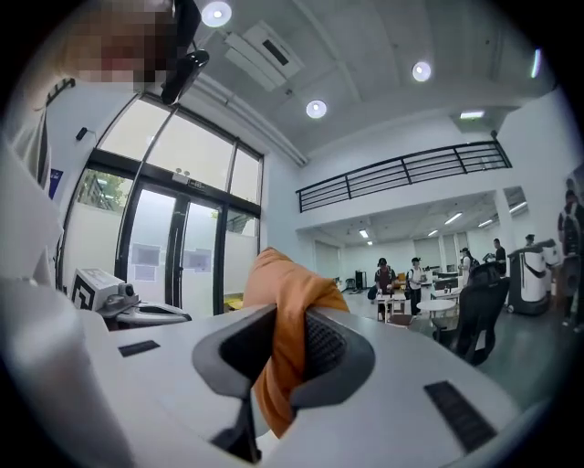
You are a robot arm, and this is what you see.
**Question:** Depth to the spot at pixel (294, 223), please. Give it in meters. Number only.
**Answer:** 3.961

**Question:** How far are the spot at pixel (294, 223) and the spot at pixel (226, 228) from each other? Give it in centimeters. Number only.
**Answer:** 194.9

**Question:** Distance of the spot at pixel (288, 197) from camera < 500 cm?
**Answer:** yes

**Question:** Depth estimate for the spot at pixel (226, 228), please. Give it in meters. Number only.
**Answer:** 2.600

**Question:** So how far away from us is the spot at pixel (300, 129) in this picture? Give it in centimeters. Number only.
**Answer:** 390.6

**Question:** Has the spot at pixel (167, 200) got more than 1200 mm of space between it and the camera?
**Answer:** yes

